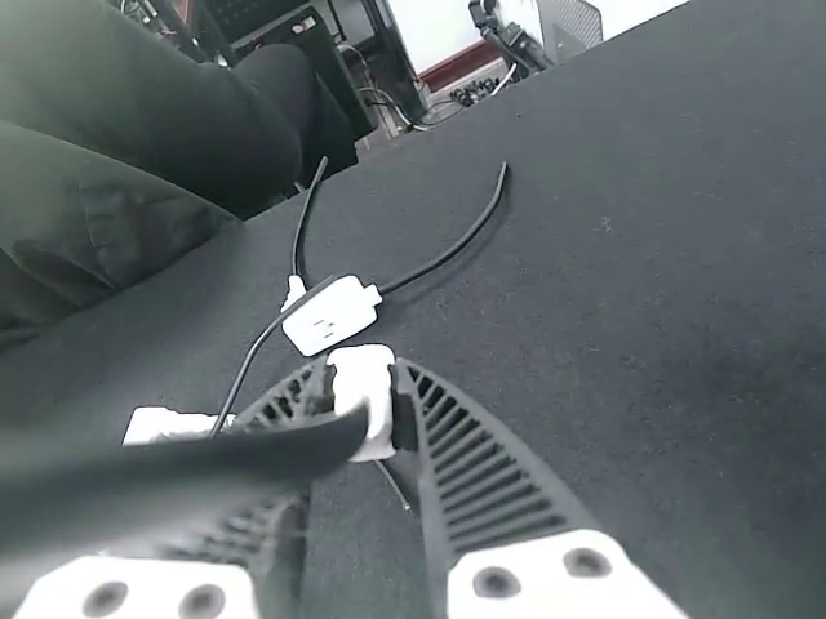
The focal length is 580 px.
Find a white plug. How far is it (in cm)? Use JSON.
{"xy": [340, 312], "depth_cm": 32.5}
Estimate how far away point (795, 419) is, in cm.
22.3
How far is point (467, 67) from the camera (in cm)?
149.4
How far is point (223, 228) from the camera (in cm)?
46.7
